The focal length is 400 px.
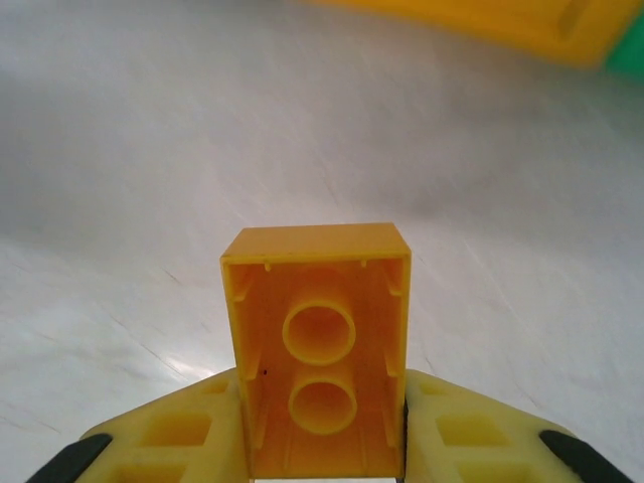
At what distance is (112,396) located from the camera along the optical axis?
0.209 meters

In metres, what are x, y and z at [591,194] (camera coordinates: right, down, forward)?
(0.112, -0.020, 0.161)

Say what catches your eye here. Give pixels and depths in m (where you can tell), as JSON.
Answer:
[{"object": "orange bin", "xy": [503, 25], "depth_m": 0.131}, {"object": "green bin", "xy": [629, 49]}, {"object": "yellow brick", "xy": [320, 302], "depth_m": 0.075}]

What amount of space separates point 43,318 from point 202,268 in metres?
0.099

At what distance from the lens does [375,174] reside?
17.6 cm

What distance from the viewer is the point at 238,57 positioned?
0.598 feet

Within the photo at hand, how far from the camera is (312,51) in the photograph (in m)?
0.176

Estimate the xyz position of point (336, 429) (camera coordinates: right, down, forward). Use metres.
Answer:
(0.004, 0.037, 0.079)

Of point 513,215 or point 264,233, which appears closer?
point 264,233

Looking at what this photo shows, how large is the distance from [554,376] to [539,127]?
4.19 inches

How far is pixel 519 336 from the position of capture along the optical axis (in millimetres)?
170

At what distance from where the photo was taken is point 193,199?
0.192 meters

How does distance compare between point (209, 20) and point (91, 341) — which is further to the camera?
point (91, 341)

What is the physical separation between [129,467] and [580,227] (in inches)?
6.96

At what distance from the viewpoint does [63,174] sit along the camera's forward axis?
204 millimetres

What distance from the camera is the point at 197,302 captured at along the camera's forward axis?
19.6cm

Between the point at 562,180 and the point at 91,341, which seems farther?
the point at 91,341

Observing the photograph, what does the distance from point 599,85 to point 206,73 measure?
0.169 meters
